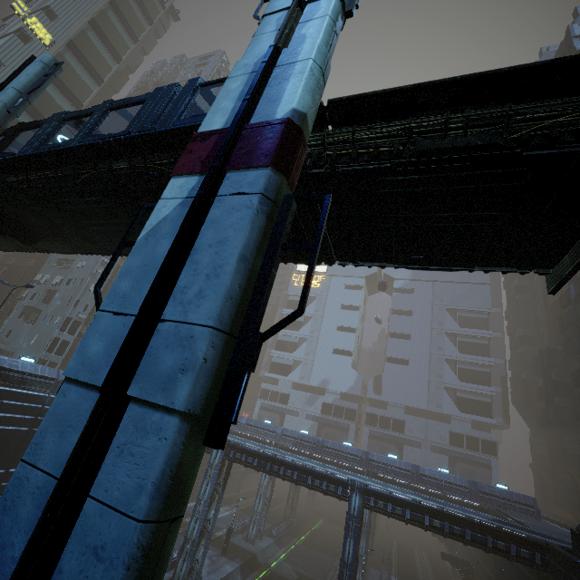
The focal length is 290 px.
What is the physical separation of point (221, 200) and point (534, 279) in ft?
266

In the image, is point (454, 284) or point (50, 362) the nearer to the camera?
point (50, 362)

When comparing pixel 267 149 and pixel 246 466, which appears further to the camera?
pixel 246 466

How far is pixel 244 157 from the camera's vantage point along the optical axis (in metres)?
4.55

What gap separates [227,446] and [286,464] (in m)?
6.95

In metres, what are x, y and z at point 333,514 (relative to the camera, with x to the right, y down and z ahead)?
(9.40, 47.98, 62.03)

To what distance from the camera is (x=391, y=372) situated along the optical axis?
64812 mm

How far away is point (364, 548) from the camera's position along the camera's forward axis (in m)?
33.4

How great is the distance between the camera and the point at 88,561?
2541mm

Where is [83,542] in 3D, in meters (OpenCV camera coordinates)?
(-1.87, 2.29, 2.63)

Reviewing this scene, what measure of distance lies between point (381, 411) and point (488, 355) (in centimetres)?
2527

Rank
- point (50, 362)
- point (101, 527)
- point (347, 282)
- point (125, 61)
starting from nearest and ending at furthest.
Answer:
point (101, 527)
point (50, 362)
point (125, 61)
point (347, 282)

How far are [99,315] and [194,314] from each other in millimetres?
1530

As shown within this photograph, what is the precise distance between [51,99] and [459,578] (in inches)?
3520

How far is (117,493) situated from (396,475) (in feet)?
136

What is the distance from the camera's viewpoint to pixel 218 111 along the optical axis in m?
5.57

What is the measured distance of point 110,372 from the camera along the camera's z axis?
322cm

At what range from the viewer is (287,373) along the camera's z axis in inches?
2867

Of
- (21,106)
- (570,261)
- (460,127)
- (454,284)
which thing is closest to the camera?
(460,127)

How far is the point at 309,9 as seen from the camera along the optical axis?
665 centimetres

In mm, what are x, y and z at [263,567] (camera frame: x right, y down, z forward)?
(-3048, 31668, 33062)

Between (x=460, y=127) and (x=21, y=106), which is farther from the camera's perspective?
(x=21, y=106)

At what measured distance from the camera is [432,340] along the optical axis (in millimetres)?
65375
